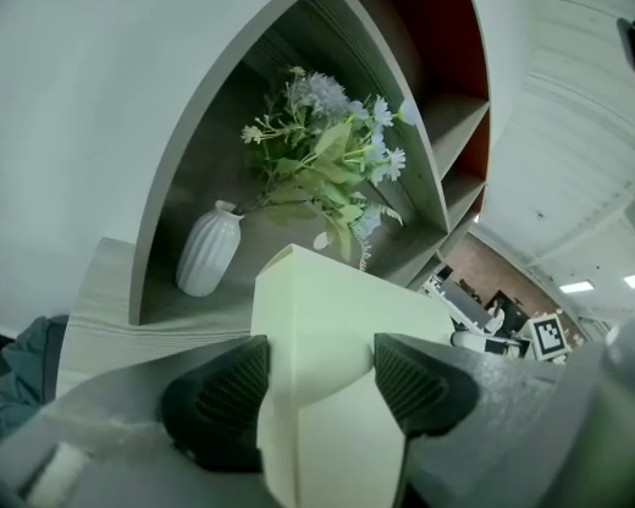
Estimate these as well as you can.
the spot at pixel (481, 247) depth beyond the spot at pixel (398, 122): 381 cm
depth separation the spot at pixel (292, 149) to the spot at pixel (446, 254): 53 cm
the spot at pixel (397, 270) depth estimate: 58 cm
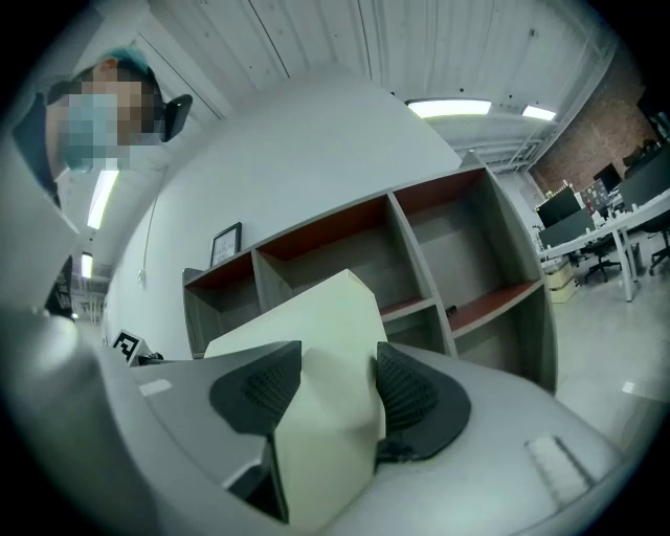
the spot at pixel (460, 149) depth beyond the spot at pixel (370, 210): 142 cm
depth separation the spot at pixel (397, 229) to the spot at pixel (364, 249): 9 cm
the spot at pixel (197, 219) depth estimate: 63 cm
